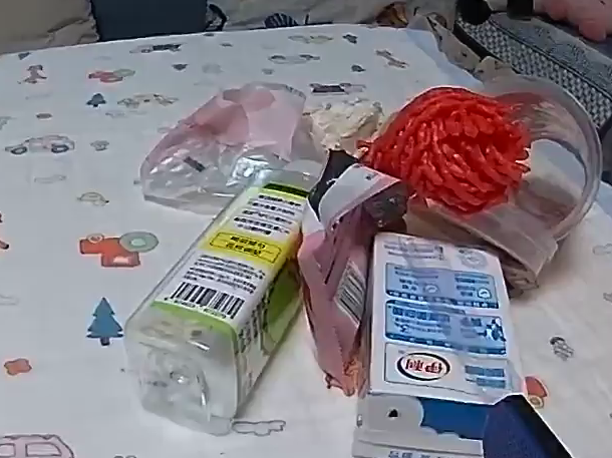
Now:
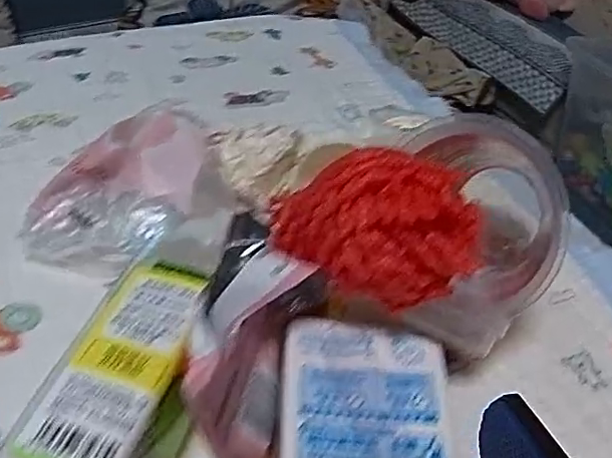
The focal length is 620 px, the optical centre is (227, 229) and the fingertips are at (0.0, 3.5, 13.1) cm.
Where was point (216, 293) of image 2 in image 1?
[320, 193]
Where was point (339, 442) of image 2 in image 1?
[419, 315]
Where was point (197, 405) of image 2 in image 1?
[308, 266]
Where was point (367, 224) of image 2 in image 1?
[440, 139]
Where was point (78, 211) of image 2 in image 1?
[192, 159]
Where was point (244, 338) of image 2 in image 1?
[342, 233]
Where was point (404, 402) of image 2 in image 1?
[470, 292]
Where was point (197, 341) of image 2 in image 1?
[306, 226]
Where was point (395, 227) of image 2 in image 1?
[461, 141]
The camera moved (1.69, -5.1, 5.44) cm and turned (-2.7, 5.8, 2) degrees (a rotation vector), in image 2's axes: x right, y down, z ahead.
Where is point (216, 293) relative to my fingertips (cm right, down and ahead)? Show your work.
In image 1: (320, 193)
Lens distortion: small
Corrected for the turn = (320, 193) rotated by (2.7, -5.8, -2) degrees = (255, 162)
Shift in y = 162 - 293 = -131 px
Pixels from centre = 162 - 229 = -67 px
Depth = (focal length × move down - pixels from centre × move ahead) / shift = (620 × (-5.1) - (-67) × 5.44) / (-131) = (-3162 - (-364.48)) / (-131) = -2797.52 / (-131) = 21.4 cm
Right of the camera = (x - centre x) × depth / focal length = (216 - 227) × 21.4 / 620 = -0.4 cm
Down from the camera = (y - centre y) × depth / focal length = (293 - 229) × 21.4 / 620 = 2.2 cm
Offset = (right, down, depth) - fingertips = (-0.4, 2.2, 21.4) - (0.0, 3.5, 13.1) = (-0.4, -1.3, 8.3) cm
Between the fingers? no
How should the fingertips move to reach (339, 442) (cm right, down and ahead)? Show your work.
In image 1: (419, 315)
Lens distortion: noticeable, but triangulation still works here
Corrected for the turn = (419, 315) rotated by (2.7, -5.8, -2) degrees = (354, 278)
Shift in y = 278 - 442 = -164 px
Pixels from centre = 278 - 229 = 49 px
Depth = (focal length × move down - pixels from centre × move ahead) / shift = (620 × (-5.1) - 49 × 5.44) / (-164) = (-3162 - 266.56) / (-164) = -3428.56 / (-164) = 20.9 cm
Right of the camera ≈ 4.0 cm
Down from the camera ≈ 7.6 cm
Offset = (right, down, depth) - fingertips = (4.0, 7.6, 20.9) - (0.0, 3.5, 13.1) = (4.0, 4.1, 7.8) cm
Between the fingers? no
